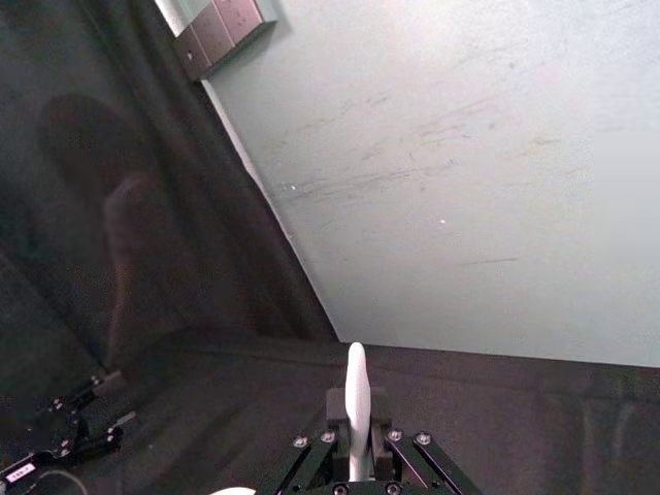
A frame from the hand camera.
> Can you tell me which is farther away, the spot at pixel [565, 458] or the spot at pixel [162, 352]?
The spot at pixel [162, 352] is the farther one.
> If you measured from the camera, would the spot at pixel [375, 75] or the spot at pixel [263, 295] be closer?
The spot at pixel [375, 75] is the nearer one.
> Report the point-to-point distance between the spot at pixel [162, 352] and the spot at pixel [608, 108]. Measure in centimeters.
Somewhere around 89.6 cm.
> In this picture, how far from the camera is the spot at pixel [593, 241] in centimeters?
Maybe 61.2 cm.
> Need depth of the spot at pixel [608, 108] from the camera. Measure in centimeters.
The camera is 52.1 cm from the spot at pixel [608, 108].
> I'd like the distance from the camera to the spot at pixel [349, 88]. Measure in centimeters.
71.9 cm, roughly.
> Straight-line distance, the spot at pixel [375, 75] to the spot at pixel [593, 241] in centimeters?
They're about 43.3 cm apart.
